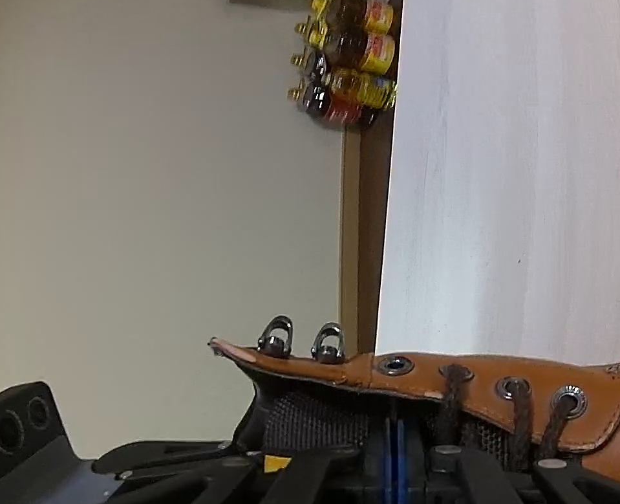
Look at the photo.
Does the camera see the spot at (149, 141) at a greater distance than the spot at (428, 194)? True or false?
True
Can you tell how far the spot at (110, 240) is from the camera (metres)? Reply in plain English.
From where the picture was taken, the spot at (110, 240) is about 1.59 metres away.
Tell me the distance from the viewpoint to the spot at (213, 272). I need it in metres. Reply in plain English.
From the lens, the spot at (213, 272) is about 1.70 metres away.
Give me the depth of the spot at (26, 292). I need it in metres. Reply in plain English.
The spot at (26, 292) is at a depth of 1.46 metres.
How far does the spot at (236, 306) lie from the point of view of this shot (metres)? Reply in plain English.
The spot at (236, 306) lies at roughly 1.72 metres from the camera.
